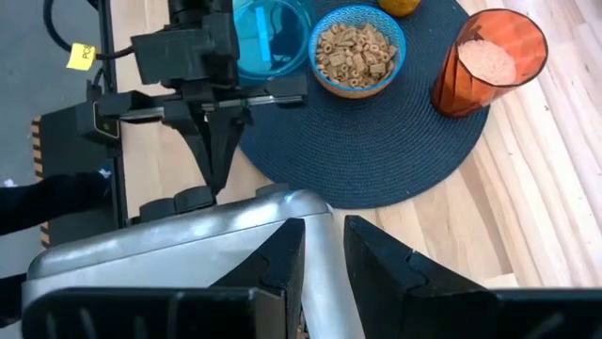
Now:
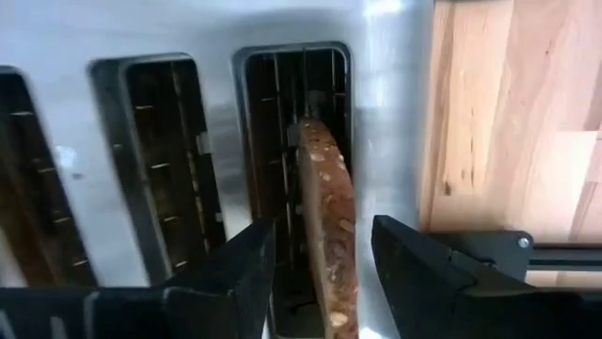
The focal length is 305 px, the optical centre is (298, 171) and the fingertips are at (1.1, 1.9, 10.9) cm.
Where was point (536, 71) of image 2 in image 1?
[447, 238]
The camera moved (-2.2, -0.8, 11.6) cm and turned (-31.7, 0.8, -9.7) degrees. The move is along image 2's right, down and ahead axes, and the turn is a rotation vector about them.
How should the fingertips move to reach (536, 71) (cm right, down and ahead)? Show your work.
In image 1: (447, 238)
Lens distortion: small
With the camera's turn undone = (447, 238) rotated by (31.7, -0.8, 9.7) degrees = (445, 90)
Disparity in x = 445 − 536 = -91 px
Pixels from centre = 445 − 298 = 147 px
Depth = (focal length × move right − pixels from centre × move ahead) ÷ disparity = (305 × (-2.2) − 147 × 11.6) ÷ (-91) = (-671 − 1705.2) ÷ (-91) = -2376.2 ÷ (-91) = 26.1 cm
Right of the camera ≈ 20.6 cm
Down from the camera ≈ -8.7 cm
Offset = (right, down, depth) − fingertips = (20.6, -8.7, 26.1) − (1.1, 1.9, 10.9) = (19.5, -10.6, 15.2) cm
Between the fingers? no
